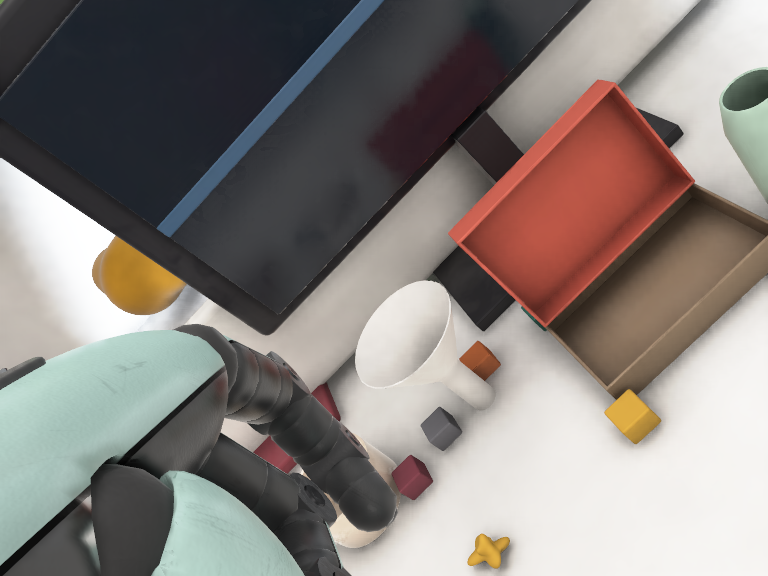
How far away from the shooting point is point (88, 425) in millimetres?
77

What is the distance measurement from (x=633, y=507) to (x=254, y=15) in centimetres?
49.8

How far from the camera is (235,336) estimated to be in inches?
31.98

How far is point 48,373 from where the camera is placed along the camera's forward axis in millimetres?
85

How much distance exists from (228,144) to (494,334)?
32.2cm

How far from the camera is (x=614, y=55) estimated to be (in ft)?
2.60

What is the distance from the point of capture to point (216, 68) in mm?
626

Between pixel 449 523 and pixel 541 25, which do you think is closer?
pixel 449 523

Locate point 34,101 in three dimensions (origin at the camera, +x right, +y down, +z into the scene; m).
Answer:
(-0.287, -0.153, 0.595)

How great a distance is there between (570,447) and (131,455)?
0.56 meters

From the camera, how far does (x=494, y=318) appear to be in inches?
29.54

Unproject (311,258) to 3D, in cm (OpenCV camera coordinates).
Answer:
(-7.4, -3.0, 73.7)

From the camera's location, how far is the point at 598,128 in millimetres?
621

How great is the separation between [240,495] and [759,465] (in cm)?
46.0

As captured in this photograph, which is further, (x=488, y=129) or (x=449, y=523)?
(x=488, y=129)

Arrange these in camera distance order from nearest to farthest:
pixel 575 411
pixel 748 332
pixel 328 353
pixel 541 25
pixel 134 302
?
pixel 748 332 → pixel 575 411 → pixel 541 25 → pixel 328 353 → pixel 134 302

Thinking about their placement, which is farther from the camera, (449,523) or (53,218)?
(53,218)

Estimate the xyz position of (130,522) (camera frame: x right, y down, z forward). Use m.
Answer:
(-0.025, 0.023, 0.072)

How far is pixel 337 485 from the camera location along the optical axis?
0.517 ft

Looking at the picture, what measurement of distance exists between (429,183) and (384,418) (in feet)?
0.86

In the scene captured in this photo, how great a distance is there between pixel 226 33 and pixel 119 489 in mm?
600

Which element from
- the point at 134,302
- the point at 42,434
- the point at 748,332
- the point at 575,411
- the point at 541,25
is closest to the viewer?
the point at 42,434

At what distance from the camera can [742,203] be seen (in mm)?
622
